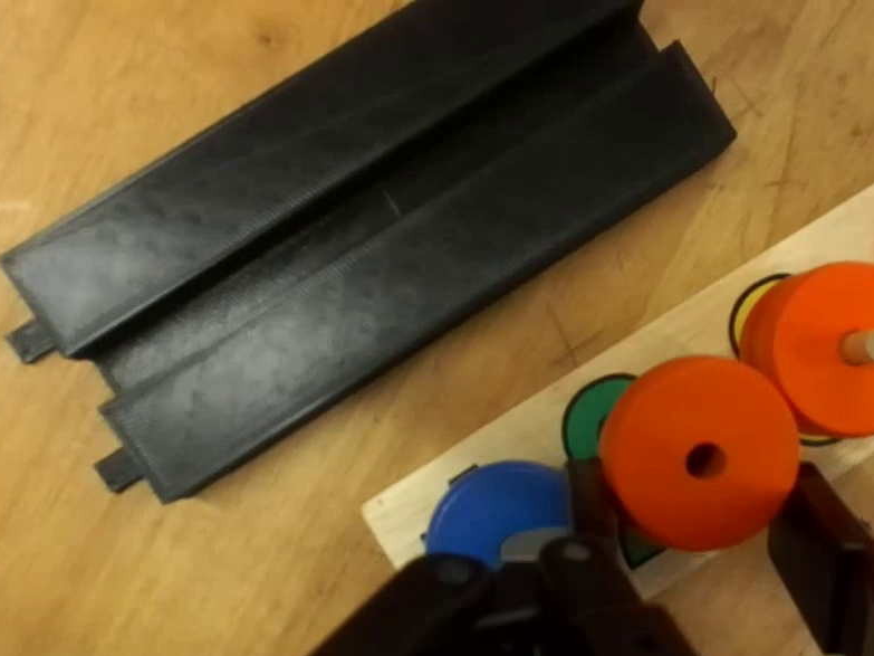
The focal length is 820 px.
1. The blue disc at pixel 509,498 is the destination. Which way should the black grooved rectangle at pixel 197,420 be pushed: left or right? Answer in JSON.
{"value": "right"}
2. Quick check: is the black grooved rectangle at pixel 197,420 narrow enough for fingers that open to 5 centimeters? Answer in JSON.
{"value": true}
